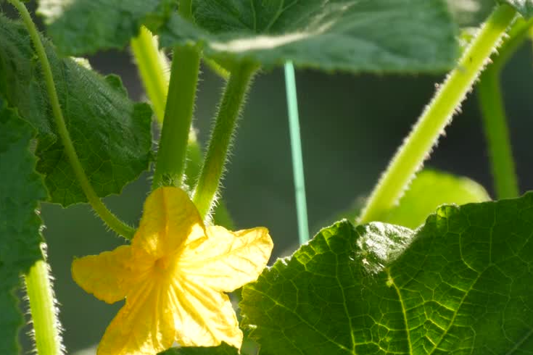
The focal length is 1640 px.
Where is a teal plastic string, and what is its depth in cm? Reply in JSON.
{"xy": [296, 151], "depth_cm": 49.1}
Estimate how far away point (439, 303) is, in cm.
38.0
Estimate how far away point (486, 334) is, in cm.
37.6
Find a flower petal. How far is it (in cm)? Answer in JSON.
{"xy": [226, 258], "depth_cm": 37.0}
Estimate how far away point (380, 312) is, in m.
0.38
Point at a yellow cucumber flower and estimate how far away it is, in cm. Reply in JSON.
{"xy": [171, 281], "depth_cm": 37.0}
